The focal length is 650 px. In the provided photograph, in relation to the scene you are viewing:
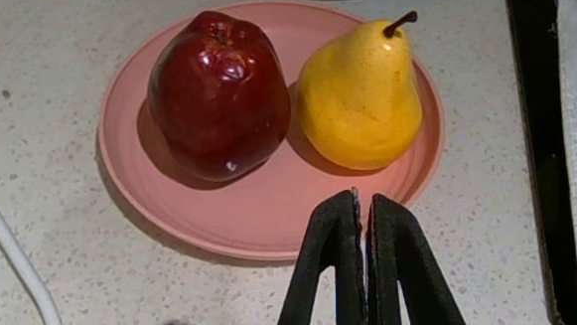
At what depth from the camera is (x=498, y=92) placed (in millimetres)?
442

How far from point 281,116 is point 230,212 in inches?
2.39

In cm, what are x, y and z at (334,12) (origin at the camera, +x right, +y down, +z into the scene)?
(3.1, -9.9, 45.2)

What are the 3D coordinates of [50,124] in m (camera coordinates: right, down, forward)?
(-0.147, -0.022, 0.407)

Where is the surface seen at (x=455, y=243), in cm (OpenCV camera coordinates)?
(9.5, 4.6, 36.4)

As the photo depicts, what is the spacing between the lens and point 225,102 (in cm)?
32.4

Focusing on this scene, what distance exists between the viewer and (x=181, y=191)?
371mm

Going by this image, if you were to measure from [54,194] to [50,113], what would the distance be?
6.4 cm

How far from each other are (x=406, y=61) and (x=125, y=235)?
177 millimetres

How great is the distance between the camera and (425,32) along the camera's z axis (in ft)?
1.574

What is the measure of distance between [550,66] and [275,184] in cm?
22.1

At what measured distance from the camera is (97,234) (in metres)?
0.357

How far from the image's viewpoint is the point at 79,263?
34.5 cm

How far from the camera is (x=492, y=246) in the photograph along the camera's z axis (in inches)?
14.27

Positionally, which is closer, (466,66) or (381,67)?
(381,67)

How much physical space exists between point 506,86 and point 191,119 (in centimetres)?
23.1

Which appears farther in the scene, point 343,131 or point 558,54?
point 558,54

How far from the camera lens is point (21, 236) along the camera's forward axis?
0.356 meters

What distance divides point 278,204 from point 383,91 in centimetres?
8.6

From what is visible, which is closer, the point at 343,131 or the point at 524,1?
the point at 343,131

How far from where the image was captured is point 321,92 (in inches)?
13.96
